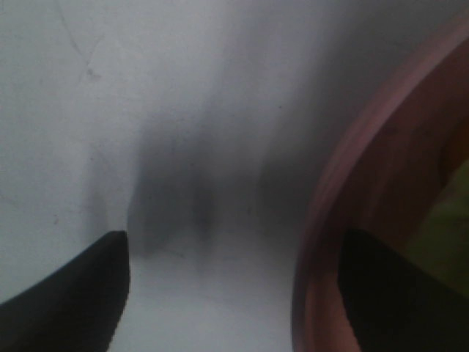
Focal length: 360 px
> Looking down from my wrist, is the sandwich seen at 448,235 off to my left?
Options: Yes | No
No
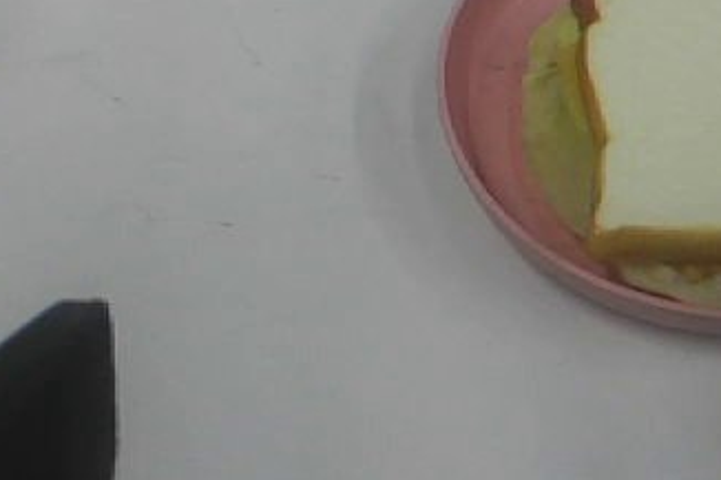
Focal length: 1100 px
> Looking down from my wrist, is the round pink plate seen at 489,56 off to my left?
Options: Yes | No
No
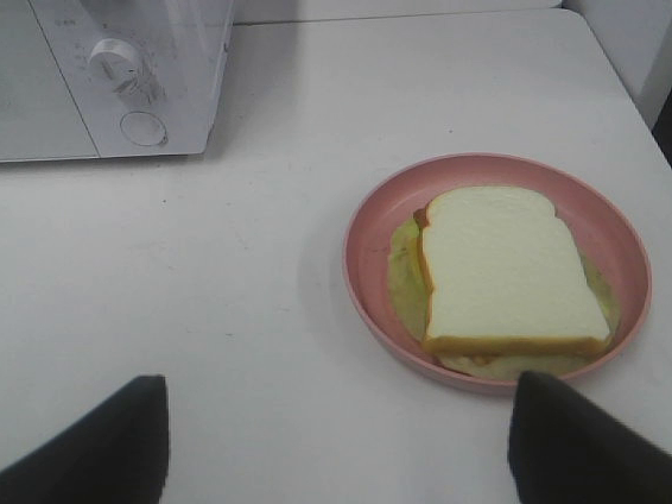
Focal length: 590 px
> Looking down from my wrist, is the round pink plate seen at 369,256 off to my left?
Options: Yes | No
No
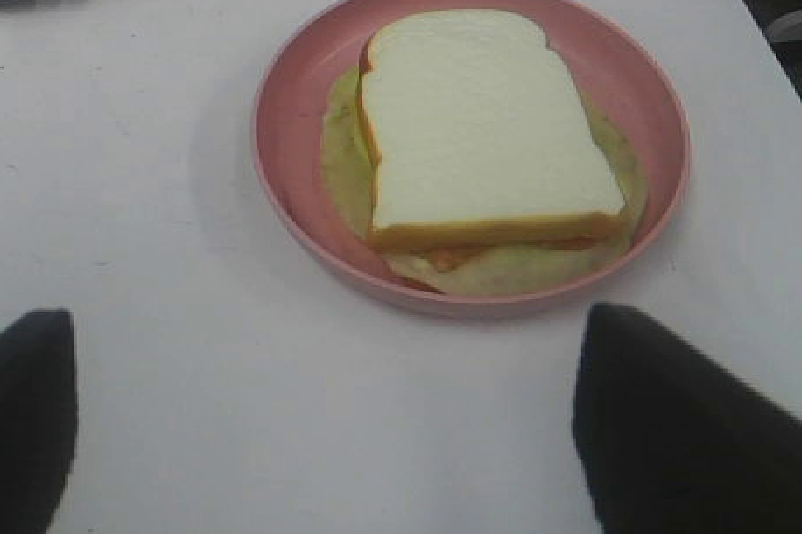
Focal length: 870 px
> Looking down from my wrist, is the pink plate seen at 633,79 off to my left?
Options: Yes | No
No
